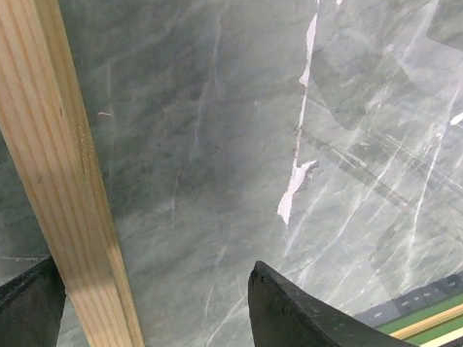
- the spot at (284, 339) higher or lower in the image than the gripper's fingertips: Lower.
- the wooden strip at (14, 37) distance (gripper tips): 9 cm.
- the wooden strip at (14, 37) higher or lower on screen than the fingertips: Higher.
